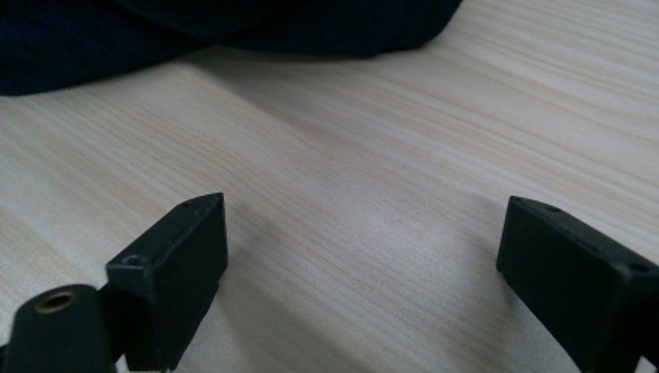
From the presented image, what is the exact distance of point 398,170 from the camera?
12.1cm

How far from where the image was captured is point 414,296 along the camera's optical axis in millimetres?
101

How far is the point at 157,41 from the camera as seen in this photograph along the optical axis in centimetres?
13.8

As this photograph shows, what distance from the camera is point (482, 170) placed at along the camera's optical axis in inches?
4.76

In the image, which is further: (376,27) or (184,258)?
(376,27)

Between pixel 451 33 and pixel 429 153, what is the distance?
6.8 centimetres

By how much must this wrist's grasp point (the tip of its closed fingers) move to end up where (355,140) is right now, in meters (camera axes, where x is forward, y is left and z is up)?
(0.014, -0.001, 0.024)

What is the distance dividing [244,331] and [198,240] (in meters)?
0.039

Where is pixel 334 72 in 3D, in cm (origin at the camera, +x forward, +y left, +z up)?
(14.3, -0.3, 4.8)

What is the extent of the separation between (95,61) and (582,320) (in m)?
0.175

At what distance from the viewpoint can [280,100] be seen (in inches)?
5.32

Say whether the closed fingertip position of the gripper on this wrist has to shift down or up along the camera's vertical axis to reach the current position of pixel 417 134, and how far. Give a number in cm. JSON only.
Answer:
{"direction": "up", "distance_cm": 2.6}

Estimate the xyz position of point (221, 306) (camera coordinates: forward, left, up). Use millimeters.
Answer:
(99, 32, -36)

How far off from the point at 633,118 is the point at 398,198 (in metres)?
0.102

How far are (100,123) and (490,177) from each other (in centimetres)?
14.8

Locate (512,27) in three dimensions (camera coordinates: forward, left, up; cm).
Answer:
(15.7, -8.6, 7.4)

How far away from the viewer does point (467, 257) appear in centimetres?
10.6

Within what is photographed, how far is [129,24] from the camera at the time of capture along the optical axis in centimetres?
13.1

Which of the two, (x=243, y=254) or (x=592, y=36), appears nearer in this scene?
(x=243, y=254)

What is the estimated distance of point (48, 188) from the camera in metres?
0.117

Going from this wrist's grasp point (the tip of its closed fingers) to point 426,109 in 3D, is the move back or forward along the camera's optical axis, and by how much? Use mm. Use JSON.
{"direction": "forward", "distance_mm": 21}

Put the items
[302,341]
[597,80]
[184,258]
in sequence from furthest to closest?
1. [597,80]
2. [302,341]
3. [184,258]

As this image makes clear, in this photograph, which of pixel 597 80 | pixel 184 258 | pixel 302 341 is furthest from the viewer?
pixel 597 80

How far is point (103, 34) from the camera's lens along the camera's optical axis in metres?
0.129

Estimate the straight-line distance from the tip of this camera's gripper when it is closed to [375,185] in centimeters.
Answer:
1.1

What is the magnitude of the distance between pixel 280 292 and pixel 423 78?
0.103 metres

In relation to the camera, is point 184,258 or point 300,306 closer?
point 184,258
